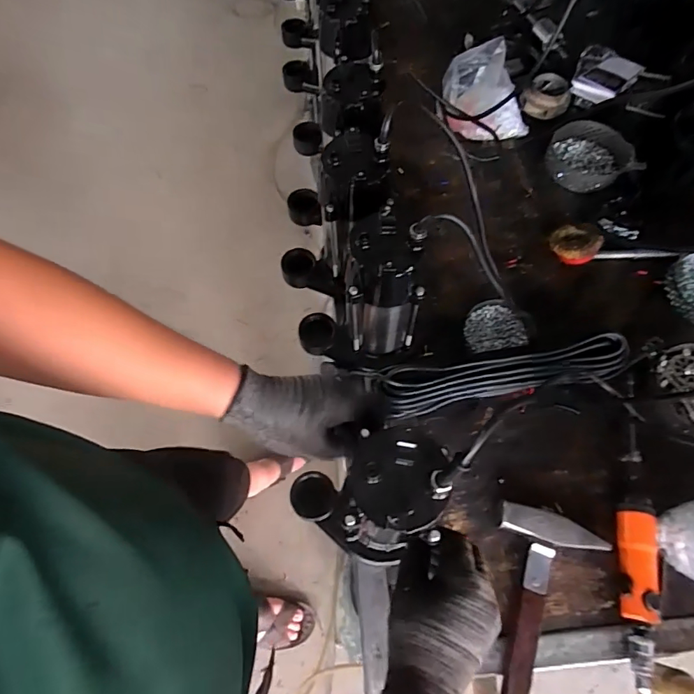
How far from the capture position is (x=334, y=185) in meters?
0.549

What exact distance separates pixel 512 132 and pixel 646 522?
68.2 centimetres

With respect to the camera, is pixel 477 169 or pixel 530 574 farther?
pixel 477 169

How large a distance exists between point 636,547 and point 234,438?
3.214 feet

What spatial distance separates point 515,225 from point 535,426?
351 millimetres

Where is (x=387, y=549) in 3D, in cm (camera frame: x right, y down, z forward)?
(4.7, 23.5, 55.6)

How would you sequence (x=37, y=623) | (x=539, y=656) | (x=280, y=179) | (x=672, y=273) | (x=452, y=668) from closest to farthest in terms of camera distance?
(x=37, y=623) → (x=452, y=668) → (x=539, y=656) → (x=672, y=273) → (x=280, y=179)

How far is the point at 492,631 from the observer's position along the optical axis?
0.386 m

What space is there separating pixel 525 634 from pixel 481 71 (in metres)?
0.860

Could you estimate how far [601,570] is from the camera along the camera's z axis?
1.902 feet

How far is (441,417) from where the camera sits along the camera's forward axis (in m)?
0.670

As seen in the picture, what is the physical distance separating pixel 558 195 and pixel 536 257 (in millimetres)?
143

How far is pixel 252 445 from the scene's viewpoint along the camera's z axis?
4.274ft

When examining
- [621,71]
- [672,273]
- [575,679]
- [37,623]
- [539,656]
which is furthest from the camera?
[575,679]

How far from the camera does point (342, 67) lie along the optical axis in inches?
23.93

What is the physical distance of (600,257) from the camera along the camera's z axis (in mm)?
771

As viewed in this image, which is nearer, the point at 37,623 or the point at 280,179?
the point at 37,623

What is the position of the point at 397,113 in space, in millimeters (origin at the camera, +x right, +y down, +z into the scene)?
(93, -425, 844)

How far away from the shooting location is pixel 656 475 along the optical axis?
2.010 feet

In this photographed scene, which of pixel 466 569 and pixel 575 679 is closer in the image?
pixel 466 569

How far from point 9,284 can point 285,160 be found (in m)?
1.823

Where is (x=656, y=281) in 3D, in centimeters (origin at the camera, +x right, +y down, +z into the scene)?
(49.4, -10.5, 75.0)

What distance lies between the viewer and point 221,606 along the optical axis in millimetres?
342
